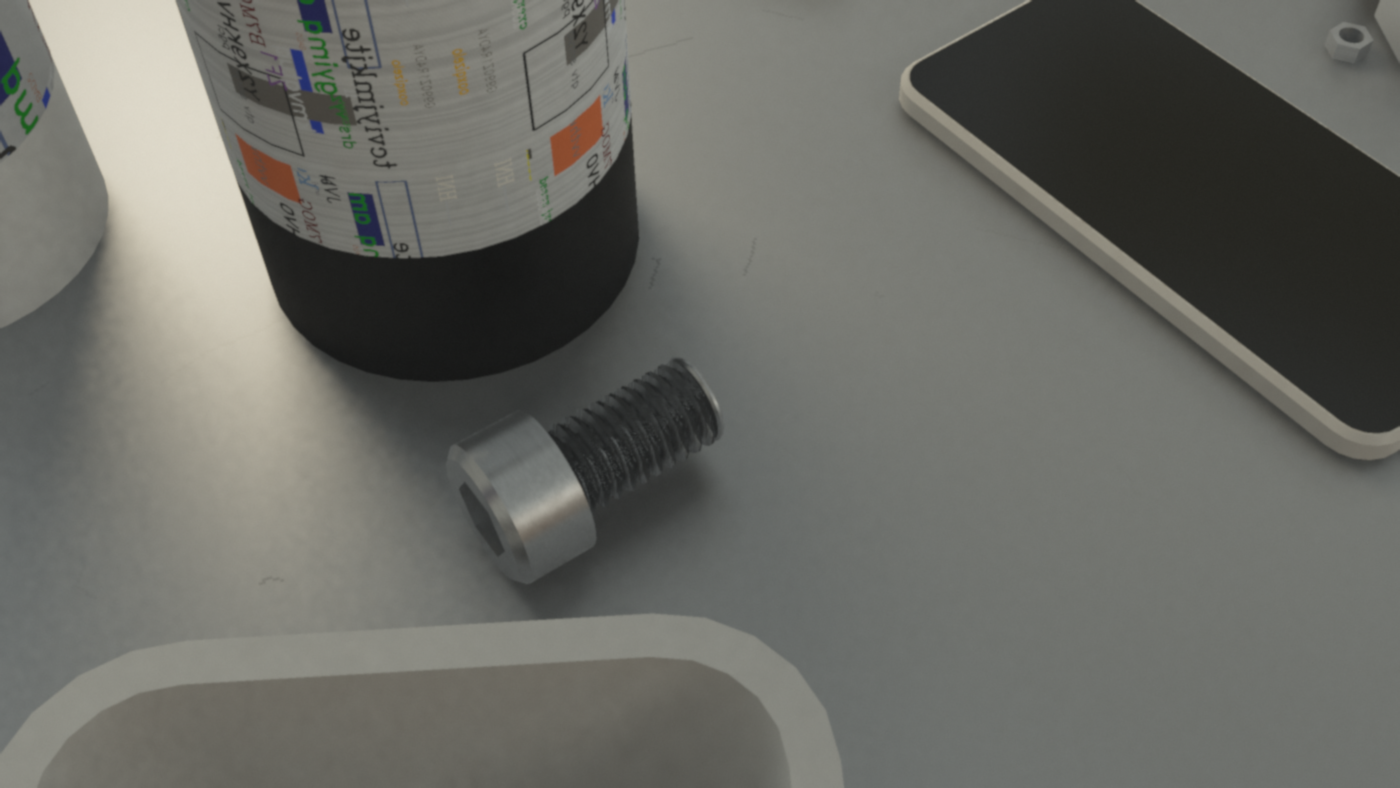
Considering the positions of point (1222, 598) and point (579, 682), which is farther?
point (1222, 598)

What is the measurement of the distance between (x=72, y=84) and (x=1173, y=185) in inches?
11.05

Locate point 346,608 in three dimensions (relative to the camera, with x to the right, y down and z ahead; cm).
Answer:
(-7.0, 4.3, 31.4)

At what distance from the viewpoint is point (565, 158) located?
1.035 feet

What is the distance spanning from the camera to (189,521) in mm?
327

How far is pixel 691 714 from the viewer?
219mm

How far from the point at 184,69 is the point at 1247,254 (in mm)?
272

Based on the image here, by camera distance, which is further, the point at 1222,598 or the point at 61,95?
the point at 61,95

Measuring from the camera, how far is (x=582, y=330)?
14.04 inches

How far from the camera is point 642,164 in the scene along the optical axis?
391mm

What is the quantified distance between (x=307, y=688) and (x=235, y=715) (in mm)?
13

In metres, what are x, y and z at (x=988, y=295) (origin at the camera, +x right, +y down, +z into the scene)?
(0.066, -0.023, 0.363)

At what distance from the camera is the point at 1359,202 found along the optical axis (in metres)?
0.368

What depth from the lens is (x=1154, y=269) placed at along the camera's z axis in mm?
356

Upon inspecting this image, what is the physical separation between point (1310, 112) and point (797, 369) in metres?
0.157

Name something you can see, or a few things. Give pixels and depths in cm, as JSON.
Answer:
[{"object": "nut", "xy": [1348, 42], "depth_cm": 40.8}]

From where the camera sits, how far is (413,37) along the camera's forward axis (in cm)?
27.5

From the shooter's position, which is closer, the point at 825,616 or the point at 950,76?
the point at 825,616
